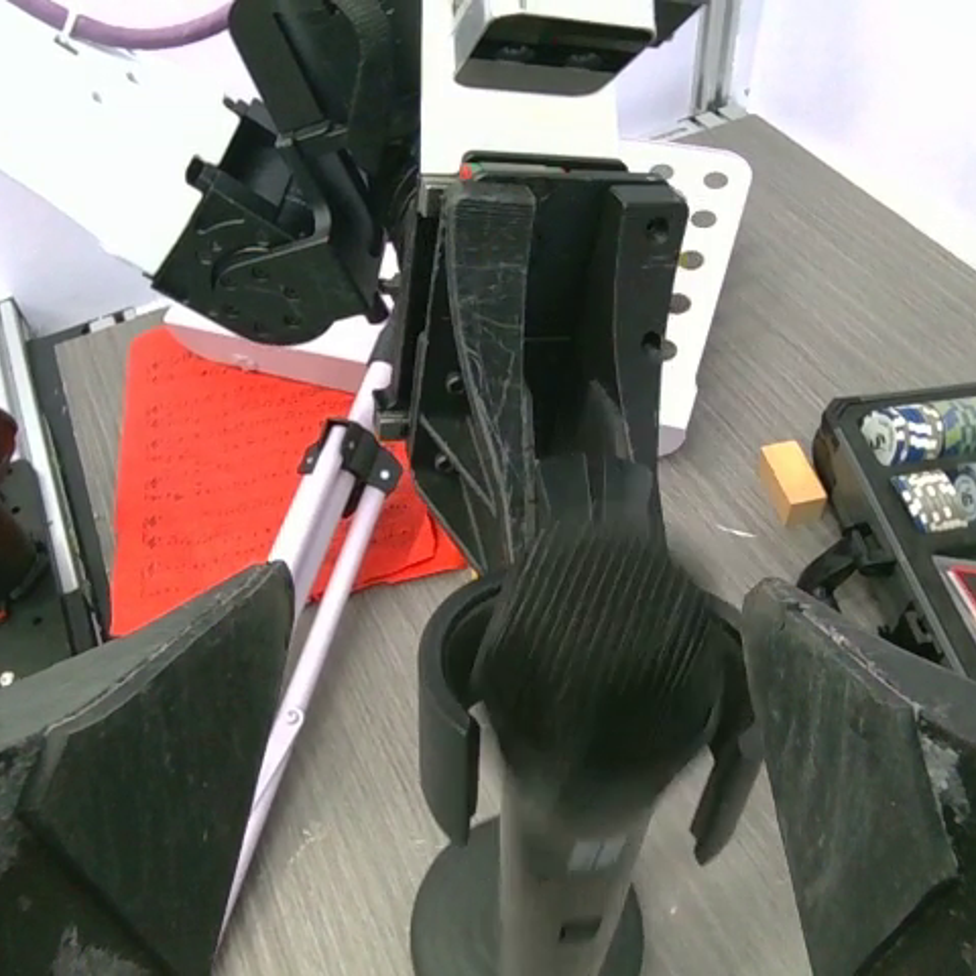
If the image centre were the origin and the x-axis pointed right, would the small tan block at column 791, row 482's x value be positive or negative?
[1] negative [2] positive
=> 2
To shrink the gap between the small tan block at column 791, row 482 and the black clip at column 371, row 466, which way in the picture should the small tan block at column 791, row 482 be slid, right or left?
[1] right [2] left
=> 2
